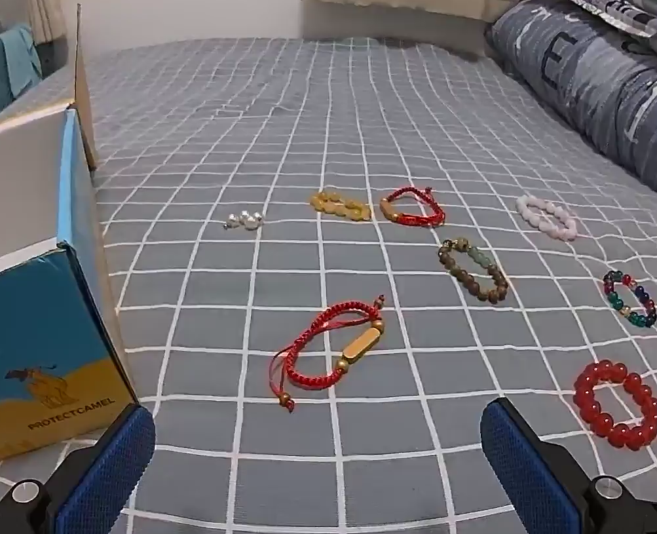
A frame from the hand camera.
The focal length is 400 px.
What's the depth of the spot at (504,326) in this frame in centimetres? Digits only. 26.1
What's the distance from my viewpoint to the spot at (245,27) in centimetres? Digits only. 108.4
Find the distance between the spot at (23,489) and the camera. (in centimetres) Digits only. 5.5
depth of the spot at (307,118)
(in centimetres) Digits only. 64.4
